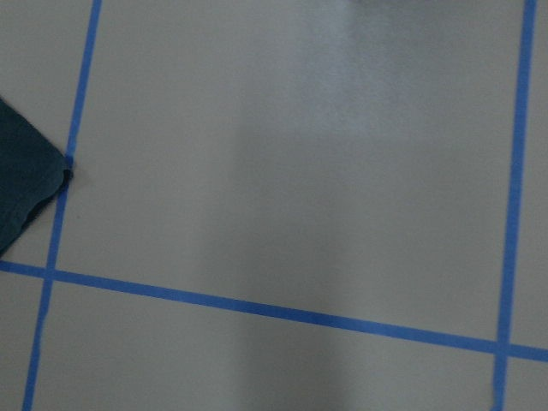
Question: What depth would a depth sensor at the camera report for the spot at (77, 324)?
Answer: about 0.362 m

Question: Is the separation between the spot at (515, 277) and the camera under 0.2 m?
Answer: no

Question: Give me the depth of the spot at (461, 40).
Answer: about 0.333 m

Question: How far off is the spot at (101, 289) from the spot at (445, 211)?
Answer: about 0.308 m

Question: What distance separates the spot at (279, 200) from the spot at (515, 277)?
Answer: about 0.197 m

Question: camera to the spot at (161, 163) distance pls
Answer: about 0.365 m

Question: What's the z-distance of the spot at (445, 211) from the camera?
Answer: about 0.321 m

